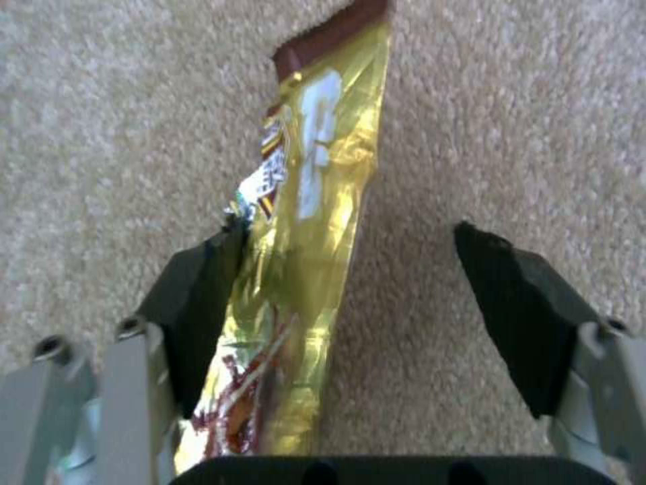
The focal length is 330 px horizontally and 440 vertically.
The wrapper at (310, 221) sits 5 inches from the camera.
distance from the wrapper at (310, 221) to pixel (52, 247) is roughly 4 inches
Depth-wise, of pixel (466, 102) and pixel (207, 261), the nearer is pixel (207, 261).
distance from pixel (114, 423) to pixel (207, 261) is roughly 2 inches
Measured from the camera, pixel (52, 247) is 5 inches away.
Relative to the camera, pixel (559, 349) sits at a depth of 3 inches.
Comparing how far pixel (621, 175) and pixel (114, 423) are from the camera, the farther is pixel (621, 175).
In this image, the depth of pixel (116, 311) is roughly 5 inches.
